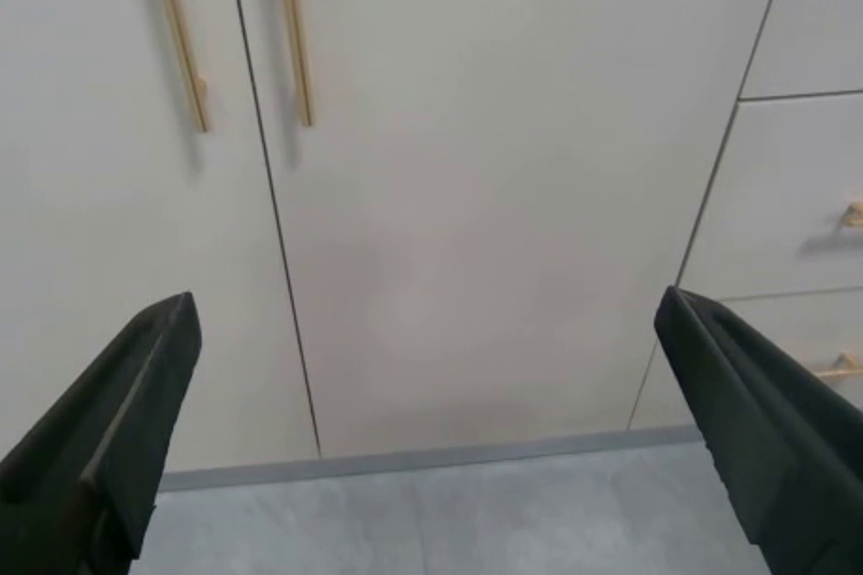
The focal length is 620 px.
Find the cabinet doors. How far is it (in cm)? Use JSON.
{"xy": [466, 200], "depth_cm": 55.2}
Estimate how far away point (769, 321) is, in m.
0.70
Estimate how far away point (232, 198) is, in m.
0.53
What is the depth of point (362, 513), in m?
0.83
